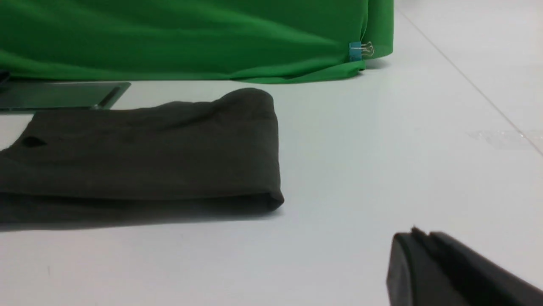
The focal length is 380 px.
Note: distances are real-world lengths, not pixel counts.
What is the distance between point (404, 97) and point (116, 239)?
0.444 meters

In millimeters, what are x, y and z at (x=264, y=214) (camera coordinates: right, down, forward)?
(-15, 53, 378)

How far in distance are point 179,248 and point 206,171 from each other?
8.3cm

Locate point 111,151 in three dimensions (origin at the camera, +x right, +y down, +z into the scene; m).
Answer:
(-0.194, -0.010, 0.447)

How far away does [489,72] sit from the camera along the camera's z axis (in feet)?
2.151

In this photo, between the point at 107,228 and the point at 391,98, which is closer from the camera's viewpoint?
the point at 107,228

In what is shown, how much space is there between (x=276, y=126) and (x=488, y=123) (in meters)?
0.280

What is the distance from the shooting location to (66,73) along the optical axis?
682 mm

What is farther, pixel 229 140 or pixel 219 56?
pixel 219 56

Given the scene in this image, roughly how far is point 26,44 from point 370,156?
2.006 feet

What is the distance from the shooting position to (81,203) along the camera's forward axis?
37.4 centimetres

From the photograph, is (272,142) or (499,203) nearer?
(499,203)

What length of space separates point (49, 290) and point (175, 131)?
231 millimetres

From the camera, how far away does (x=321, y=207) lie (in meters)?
0.384

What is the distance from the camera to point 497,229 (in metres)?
0.352

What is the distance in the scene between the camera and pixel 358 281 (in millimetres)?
308

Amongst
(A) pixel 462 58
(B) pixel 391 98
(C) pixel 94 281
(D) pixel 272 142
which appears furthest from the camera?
(A) pixel 462 58

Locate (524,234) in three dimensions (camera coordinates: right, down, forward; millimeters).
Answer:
(219, 66, 344)

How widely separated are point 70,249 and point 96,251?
0.084ft

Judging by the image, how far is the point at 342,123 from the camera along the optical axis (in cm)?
52.6

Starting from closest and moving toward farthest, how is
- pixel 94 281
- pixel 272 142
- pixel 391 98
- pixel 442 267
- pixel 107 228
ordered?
1. pixel 442 267
2. pixel 94 281
3. pixel 107 228
4. pixel 272 142
5. pixel 391 98

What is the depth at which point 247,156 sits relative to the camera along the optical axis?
1.340ft

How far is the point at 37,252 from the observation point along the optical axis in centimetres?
34.6
